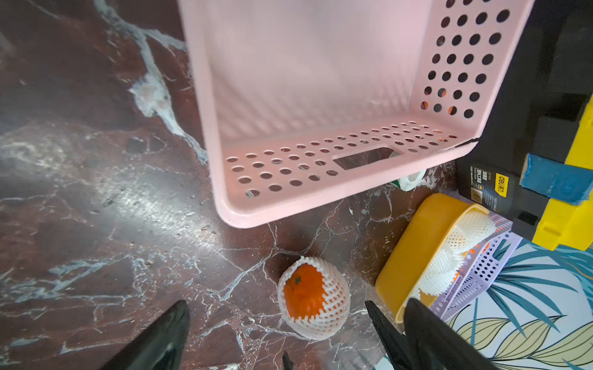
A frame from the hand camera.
Q: the depth at the yellow label at x=501, y=188? (Unit: centimetres)
A: 34.8
Q: Depth estimate for the surface at x=41, y=23, please. (Unit: centimetres)
A: 10.9
Q: So how far away from us is the surface at x=43, y=29 in this picture? (Unit: centimetres)
A: 11.0
Q: Compute the depth of the surface at x=396, y=127 in camera coordinates. (Unit: centimetres)
A: 23.8
Q: Compute the depth of the surface at x=193, y=73 in camera coordinates. (Unit: centimetres)
A: 8.0
Q: Along the viewing direction, how far away is the surface at x=475, y=92? (Unit: centimetres)
A: 20.8
Q: So how far away from us is the surface at x=72, y=73 in this picture? (Unit: centimetres)
A: 12.1
